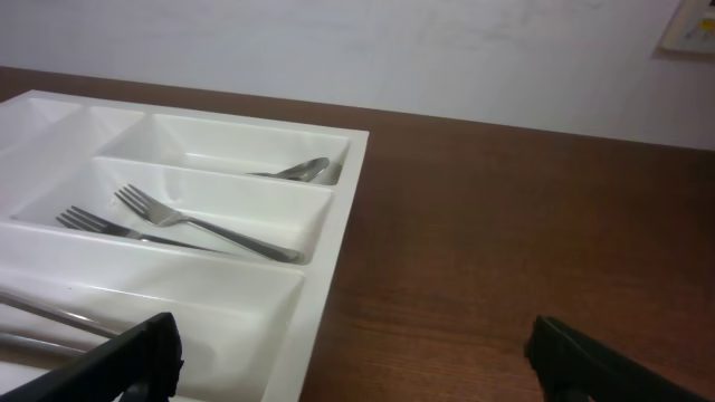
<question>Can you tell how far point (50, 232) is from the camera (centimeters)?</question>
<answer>Looks like 27.6 cm.</answer>
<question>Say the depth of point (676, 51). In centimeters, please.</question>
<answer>Roughly 51.1 cm.</answer>
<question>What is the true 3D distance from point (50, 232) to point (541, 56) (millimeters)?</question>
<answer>624 mm or so.</answer>
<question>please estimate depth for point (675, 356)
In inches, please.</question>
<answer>Depth: 10.9 in.</answer>
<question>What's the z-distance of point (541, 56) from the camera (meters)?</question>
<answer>Close to 0.538 m.</answer>
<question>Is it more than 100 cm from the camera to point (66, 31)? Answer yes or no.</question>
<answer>no</answer>
